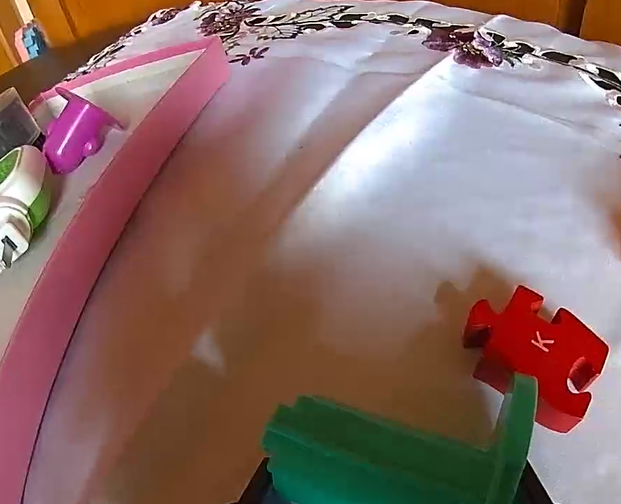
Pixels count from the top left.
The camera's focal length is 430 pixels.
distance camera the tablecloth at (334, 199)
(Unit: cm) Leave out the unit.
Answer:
18.0
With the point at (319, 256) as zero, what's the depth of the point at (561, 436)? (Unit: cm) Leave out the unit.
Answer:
-5.9
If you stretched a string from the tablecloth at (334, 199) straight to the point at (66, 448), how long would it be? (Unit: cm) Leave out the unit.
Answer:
14.5
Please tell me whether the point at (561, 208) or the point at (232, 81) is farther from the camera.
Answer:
point at (232, 81)
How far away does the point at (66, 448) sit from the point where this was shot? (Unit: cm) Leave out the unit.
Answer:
13.1
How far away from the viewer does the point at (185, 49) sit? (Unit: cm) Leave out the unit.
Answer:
26.7
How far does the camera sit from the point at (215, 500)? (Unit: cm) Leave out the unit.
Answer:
11.4
